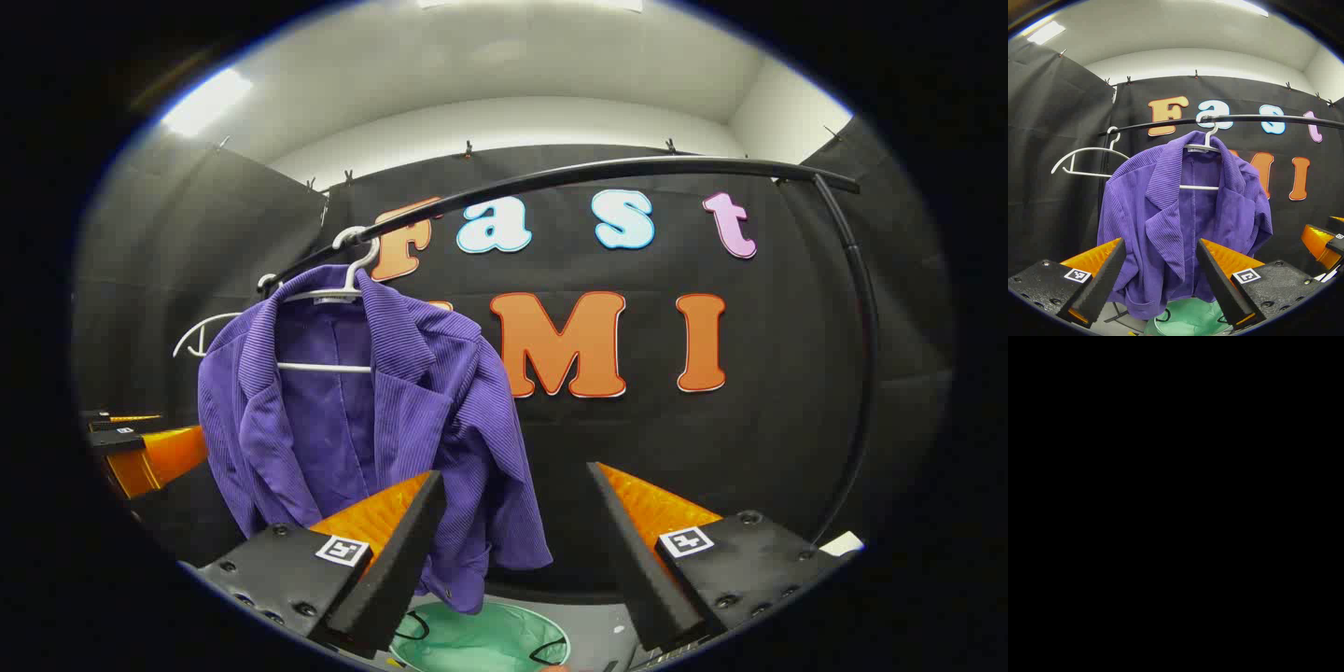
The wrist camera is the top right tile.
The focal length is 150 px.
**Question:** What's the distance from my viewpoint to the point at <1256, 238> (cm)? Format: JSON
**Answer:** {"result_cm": 32.5}

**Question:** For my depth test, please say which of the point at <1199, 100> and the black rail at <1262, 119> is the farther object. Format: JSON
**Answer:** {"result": "point at <1199, 100>"}

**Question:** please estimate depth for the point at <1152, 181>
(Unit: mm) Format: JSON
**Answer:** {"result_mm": 272}

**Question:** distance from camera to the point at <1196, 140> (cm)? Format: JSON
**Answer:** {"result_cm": 32.8}

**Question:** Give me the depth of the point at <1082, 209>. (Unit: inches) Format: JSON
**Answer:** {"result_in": 28.7}

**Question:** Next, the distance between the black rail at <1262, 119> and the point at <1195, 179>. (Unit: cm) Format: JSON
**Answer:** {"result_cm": 22.9}

